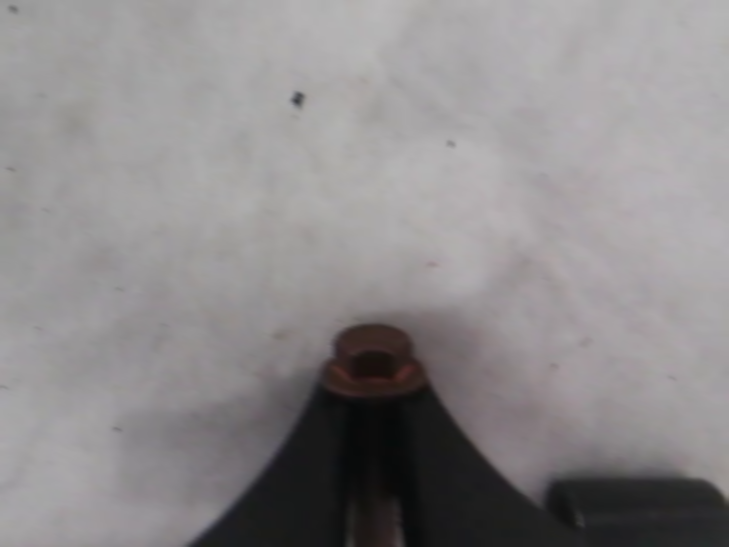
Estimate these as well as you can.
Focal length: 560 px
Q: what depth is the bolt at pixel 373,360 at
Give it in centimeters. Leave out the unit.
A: 10.1
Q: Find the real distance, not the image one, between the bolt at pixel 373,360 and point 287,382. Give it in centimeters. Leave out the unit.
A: 1.9
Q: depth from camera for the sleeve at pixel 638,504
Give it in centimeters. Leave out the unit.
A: 11.3
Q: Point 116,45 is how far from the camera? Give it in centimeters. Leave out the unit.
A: 9.4
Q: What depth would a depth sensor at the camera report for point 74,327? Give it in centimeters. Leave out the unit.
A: 10.4
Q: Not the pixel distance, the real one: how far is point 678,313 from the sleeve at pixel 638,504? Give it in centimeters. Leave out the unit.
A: 3.9
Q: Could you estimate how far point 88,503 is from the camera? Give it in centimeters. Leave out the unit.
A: 11.1
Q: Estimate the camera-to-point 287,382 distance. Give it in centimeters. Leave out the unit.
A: 10.9
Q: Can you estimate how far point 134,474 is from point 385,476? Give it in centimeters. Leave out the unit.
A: 4.9
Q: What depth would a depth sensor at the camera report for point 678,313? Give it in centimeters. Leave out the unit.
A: 11.3
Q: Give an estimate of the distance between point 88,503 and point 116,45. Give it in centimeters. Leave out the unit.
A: 8.7
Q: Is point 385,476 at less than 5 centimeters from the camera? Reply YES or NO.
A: NO
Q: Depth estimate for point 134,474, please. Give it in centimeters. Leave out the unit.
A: 11.1
